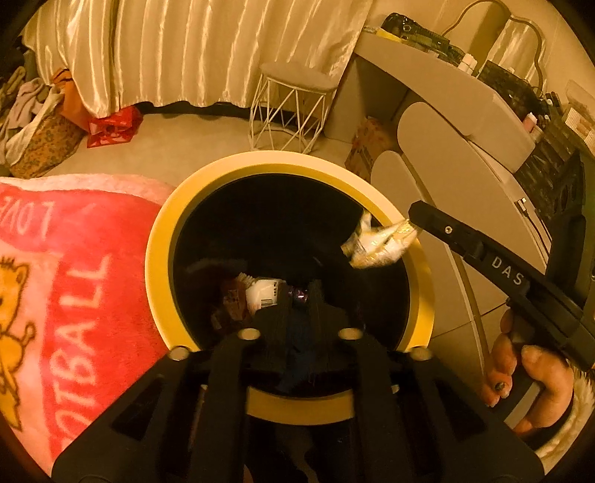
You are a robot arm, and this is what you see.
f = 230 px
What is the distance between the camera and the grey rounded dresser at (457, 123)?
(A) 0.22 meters
(B) 0.39 meters

B

Is the point at (271, 361) nearer to the camera than the point at (392, 327), or the other way round?
(A) the point at (271, 361)
(B) the point at (392, 327)

A

Depth-wise, the point at (292, 400) or the cream curtain at (208, 48): which comes first?
(A) the cream curtain at (208, 48)
(B) the point at (292, 400)

B

What is the distance between the grey rounded dresser at (457, 123) and the point at (387, 197), measured point to point?
(A) 0.11 meters
(B) 0.19 meters
(C) 0.34 meters
(D) 0.06 meters

C

Estimate depth: the point at (399, 104).
(A) 2.33 meters
(B) 1.14 meters
(C) 4.78 meters

B

Given the point at (387, 197) and the point at (358, 355), return the one farther from the camera.
(A) the point at (358, 355)
(B) the point at (387, 197)

B

Where along the depth axis is the point at (149, 118), counting from the camera?
(A) 0.63 meters
(B) 2.98 meters
(C) 1.77 meters
(D) 1.05 meters

D

